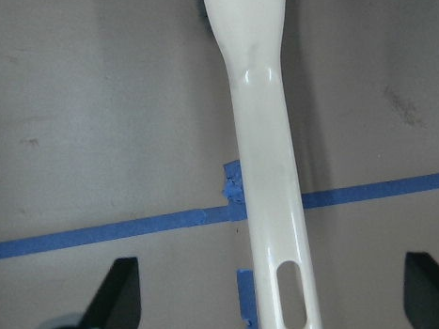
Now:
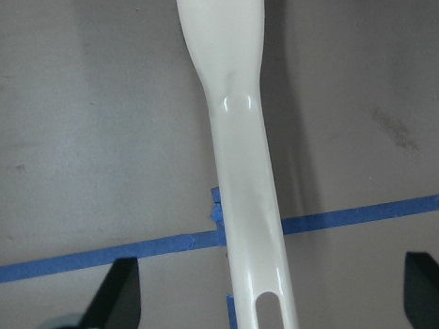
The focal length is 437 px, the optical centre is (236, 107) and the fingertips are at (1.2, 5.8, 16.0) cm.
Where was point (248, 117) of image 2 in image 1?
[270, 89]
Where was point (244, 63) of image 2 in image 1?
[267, 36]
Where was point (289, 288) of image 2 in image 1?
[308, 257]
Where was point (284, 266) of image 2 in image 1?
[304, 236]
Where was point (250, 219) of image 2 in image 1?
[271, 190]
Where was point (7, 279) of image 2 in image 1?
[19, 253]
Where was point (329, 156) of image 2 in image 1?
[340, 133]
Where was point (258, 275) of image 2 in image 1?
[279, 245]
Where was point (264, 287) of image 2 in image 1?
[285, 256]
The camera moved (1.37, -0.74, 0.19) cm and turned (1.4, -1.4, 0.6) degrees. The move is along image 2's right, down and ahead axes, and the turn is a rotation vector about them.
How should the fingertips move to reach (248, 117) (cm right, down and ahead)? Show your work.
Match in image 1: (270, 89)
Lens distortion: small
With the camera's turn undone = (270, 89) rotated by (-1.4, 1.4, -0.6) degrees = (281, 99)
Shift in x = 281 - 248 = 33 px
Pixels from centre = 281 - 236 = 45 px
Depth = (focal length · move right - pixels from centre · move ahead) / shift = (437 · 1.37 - 45 · 0.19) / 33 = (598.69 - 8.55) / 33 = 590.14 / 33 = 17.9 cm
Right of the camera = (x - centre x) · depth / focal length = (248 - 236) · 17.9 / 437 = 0.5 cm
Down from the camera = (y - centre y) · depth / focal length = (117 - 107) · 17.9 / 437 = 0.4 cm
Offset = (right, down, depth) - fingertips = (0.5, 0.4, 17.9) - (1.2, 5.8, 16.0) = (-0.7, -5.4, 1.9) cm
Would closing now pinch that exact spot? no
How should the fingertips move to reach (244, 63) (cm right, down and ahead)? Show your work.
Match in image 1: (267, 36)
Lens distortion: small
With the camera's turn undone = (267, 36) rotated by (-1.4, 1.4, -0.6) degrees = (277, 46)
Shift in x = 277 - 244 = 33 px
Pixels from centre = 277 - 236 = 41 px
Depth = (focal length · move right - pixels from centre · move ahead) / shift = (437 · 1.37 - 41 · 0.19) / 33 = (598.69 - 7.79) / 33 = 590.9 / 33 = 17.9 cm
Right of the camera = (x - centre x) · depth / focal length = (244 - 236) · 17.9 / 437 = 0.3 cm
Down from the camera = (y - centre y) · depth / focal length = (63 - 107) · 17.9 / 437 = -1.8 cm
Offset = (right, down, depth) - fingertips = (0.3, -1.8, 17.9) - (1.2, 5.8, 16.0) = (-0.9, -7.6, 1.9) cm
Would closing now pinch that exact spot? no
